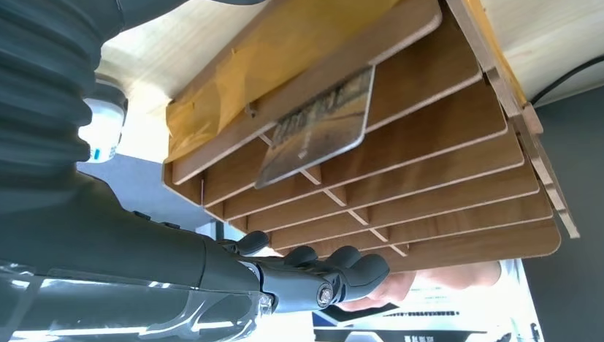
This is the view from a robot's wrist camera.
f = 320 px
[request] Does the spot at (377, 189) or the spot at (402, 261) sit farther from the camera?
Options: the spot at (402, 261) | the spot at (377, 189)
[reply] the spot at (402, 261)
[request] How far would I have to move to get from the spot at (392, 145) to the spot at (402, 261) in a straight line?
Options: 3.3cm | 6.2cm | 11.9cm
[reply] 11.9cm
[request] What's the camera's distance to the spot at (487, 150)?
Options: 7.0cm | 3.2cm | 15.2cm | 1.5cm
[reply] 15.2cm
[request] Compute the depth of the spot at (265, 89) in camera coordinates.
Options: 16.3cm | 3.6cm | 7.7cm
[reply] 16.3cm
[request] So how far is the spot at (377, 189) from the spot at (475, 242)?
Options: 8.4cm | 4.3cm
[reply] 8.4cm
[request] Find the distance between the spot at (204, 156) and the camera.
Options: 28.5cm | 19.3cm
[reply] 19.3cm
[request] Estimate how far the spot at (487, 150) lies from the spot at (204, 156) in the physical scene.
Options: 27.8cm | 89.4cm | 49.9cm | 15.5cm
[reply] 15.5cm
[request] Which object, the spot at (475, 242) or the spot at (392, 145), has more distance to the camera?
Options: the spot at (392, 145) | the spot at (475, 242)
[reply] the spot at (475, 242)
